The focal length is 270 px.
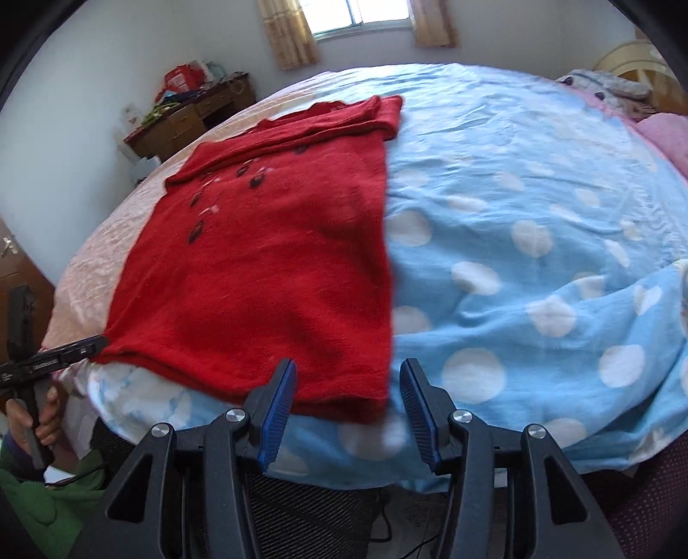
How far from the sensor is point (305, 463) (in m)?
0.113

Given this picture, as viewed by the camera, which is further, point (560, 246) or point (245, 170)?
point (245, 170)

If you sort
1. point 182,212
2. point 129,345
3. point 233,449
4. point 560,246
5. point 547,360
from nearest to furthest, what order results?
point 233,449 < point 547,360 < point 560,246 < point 129,345 < point 182,212

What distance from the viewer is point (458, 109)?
31.0 centimetres

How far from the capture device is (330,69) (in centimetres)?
158.7

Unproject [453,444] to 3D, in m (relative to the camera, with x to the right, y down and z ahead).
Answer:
(0.032, 0.045, 0.065)

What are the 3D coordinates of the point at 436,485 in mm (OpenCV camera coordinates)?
(43, 92, 97)

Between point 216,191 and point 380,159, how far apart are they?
193 mm

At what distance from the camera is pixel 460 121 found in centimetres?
27.4

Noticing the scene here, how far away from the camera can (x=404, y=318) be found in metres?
0.147

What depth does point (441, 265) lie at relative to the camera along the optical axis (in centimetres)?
15.9

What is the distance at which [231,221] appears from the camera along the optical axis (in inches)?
8.84

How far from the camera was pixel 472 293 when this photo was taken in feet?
0.470

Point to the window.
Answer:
(360, 18)

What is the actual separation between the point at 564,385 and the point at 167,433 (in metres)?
0.172

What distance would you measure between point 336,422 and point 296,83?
143.5 cm

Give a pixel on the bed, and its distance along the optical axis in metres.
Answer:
(538, 181), 0.179 metres

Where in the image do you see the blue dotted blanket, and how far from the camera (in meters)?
[516, 258], 0.146 meters

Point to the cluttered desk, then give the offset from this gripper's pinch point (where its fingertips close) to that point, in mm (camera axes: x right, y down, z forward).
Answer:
[188, 115], offset (-1115, -1292, 1160)

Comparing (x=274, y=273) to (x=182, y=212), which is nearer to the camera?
(x=274, y=273)

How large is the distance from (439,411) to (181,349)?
0.564 feet
